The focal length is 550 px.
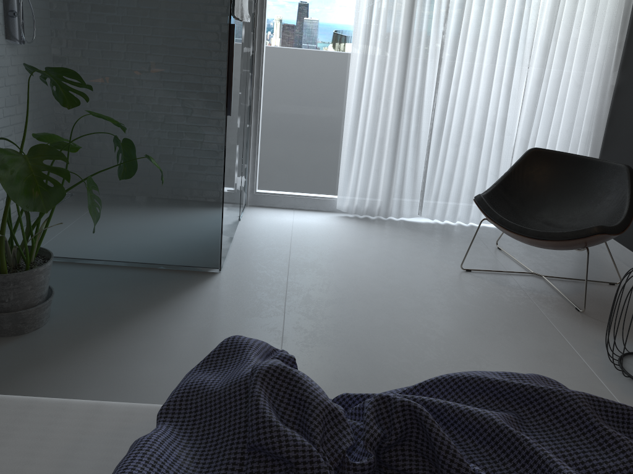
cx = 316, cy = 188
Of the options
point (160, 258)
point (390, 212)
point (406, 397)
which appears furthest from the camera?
point (390, 212)

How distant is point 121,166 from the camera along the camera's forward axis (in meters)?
2.45

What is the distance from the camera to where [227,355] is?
3.68ft

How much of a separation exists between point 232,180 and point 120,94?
30.3 inches

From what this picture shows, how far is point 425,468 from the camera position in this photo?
900mm

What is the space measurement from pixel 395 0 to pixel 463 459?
3262 millimetres

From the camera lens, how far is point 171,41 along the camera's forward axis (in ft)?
8.46

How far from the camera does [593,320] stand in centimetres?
271

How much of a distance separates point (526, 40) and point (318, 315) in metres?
2.42

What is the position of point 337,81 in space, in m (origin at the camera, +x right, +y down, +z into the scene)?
(0.15, -0.76, 3.87)

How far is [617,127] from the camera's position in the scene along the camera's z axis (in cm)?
372

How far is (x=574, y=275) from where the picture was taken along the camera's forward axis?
10.7 ft

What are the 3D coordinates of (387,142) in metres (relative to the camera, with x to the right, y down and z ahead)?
(0.51, -0.33, 3.90)

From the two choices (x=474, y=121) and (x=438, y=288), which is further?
(x=474, y=121)

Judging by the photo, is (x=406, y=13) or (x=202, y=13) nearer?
(x=202, y=13)

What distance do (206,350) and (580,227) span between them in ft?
7.12

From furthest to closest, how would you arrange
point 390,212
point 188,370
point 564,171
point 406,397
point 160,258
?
point 390,212
point 564,171
point 160,258
point 188,370
point 406,397

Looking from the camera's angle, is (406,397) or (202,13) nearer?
(406,397)

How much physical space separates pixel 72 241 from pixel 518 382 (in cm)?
245

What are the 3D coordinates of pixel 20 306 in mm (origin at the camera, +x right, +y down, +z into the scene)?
(-1162, 465, 2146)

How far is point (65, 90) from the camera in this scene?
2243mm

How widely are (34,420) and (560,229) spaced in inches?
111

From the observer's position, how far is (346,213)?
407 cm
